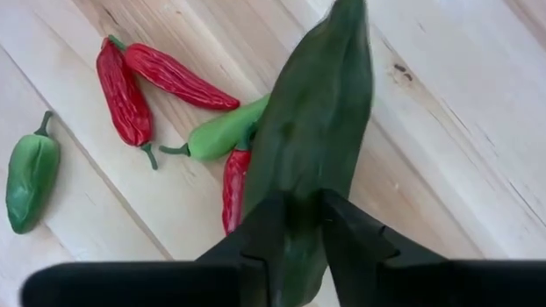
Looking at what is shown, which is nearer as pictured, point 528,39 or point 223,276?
point 223,276

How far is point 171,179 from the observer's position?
0.143 meters

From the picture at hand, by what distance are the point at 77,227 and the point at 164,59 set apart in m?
0.101

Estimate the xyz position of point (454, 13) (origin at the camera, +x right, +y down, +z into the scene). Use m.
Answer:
(0.081, -0.063, 0.125)

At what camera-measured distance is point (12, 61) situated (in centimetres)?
14.6

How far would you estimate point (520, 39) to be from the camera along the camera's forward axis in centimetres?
12.3

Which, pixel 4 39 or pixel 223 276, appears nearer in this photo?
pixel 223 276

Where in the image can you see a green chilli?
(315, 126)

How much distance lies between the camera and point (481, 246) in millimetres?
132

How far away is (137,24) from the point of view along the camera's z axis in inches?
5.45

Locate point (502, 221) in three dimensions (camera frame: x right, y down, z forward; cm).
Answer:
(10.7, 3.2, 13.0)

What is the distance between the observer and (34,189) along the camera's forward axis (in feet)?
0.458

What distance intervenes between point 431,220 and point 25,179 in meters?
0.196

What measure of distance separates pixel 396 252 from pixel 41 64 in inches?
7.08

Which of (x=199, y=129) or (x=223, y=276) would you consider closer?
(x=223, y=276)

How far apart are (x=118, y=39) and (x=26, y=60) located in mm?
50

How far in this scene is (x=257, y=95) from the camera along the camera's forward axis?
0.136 metres

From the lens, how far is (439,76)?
0.128m
